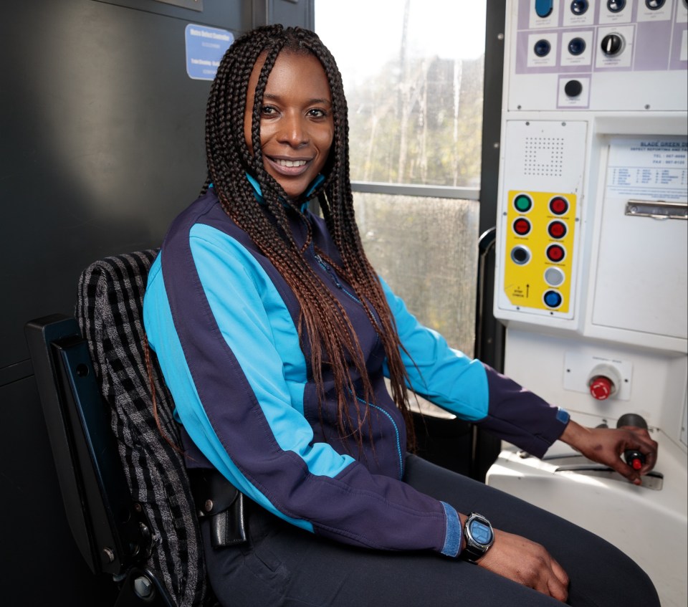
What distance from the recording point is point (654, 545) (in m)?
1.67

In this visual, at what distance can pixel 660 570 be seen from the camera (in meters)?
1.66

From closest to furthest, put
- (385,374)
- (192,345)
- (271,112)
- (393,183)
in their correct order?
(192,345)
(271,112)
(385,374)
(393,183)

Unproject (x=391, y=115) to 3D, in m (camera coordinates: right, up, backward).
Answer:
(0.17, 0.65, -2.30)

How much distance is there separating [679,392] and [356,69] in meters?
1.47

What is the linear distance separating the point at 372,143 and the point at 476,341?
0.80m

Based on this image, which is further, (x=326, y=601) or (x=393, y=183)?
(x=393, y=183)

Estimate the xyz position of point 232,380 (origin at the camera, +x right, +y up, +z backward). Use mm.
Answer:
(-185, -129, -1104)

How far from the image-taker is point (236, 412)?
43.3 inches

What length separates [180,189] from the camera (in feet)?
6.21

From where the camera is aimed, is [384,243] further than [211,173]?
Yes

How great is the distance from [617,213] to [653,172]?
130mm

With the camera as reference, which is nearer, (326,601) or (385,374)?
(326,601)

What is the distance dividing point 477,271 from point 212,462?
4.28ft

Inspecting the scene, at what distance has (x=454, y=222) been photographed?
2307 mm

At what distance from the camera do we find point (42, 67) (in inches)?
57.2

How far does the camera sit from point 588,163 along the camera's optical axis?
1.63 m

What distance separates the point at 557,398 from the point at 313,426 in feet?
3.13

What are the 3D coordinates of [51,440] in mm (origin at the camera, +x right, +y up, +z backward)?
(-519, -243, -1178)

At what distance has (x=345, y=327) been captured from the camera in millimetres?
1316

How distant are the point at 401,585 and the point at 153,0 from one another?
4.93 feet

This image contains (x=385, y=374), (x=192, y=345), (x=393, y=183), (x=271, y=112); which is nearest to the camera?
(x=192, y=345)

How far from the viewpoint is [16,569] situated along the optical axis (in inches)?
60.8
